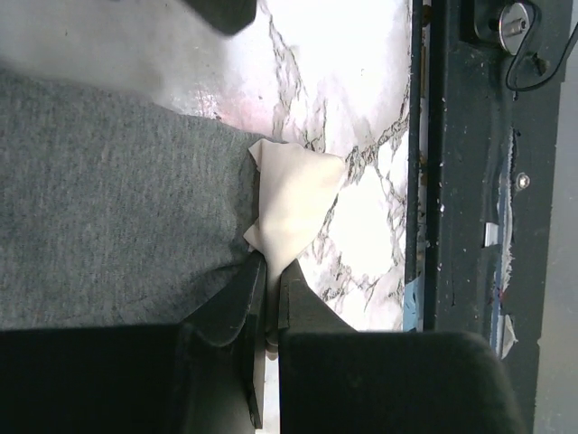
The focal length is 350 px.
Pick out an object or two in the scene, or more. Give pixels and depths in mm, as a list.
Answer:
- underwear (117, 208): 127 mm

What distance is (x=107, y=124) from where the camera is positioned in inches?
4.80

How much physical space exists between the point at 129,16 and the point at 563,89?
0.290 meters

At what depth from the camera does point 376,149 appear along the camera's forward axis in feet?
0.595

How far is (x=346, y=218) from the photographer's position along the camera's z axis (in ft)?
0.582

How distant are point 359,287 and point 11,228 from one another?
150 mm

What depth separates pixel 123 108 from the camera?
0.406 feet

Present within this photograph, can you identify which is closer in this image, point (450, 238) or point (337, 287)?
point (337, 287)

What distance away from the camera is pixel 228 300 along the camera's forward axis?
93mm

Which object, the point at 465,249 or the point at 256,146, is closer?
the point at 256,146

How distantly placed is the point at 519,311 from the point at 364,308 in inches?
6.00

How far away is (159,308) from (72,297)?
3.0 cm

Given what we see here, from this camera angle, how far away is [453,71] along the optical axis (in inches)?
8.06

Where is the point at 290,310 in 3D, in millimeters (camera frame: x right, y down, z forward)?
(0, 22, 89)

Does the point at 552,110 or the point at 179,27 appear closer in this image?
the point at 179,27

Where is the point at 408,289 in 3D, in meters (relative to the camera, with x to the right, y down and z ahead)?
(0.076, 0.044, 0.229)

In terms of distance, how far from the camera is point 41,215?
116 mm

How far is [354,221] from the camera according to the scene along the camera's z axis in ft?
0.590
